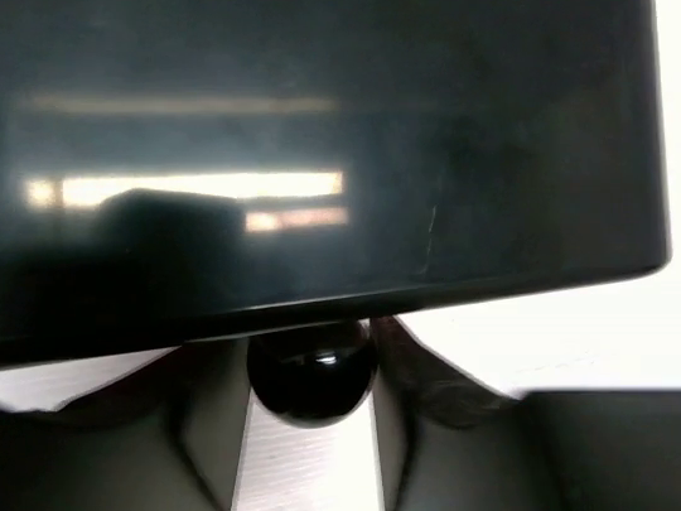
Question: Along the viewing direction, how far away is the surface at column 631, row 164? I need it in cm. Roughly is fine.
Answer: 11 centimeters

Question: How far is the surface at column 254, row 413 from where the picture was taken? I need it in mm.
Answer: 265 millimeters

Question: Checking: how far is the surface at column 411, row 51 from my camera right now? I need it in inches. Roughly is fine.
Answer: 4 inches

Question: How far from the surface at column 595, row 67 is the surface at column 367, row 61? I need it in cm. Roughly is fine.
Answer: 5 centimeters

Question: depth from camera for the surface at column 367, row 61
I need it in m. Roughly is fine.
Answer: 0.09 meters

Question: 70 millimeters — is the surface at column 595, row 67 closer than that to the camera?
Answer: nope

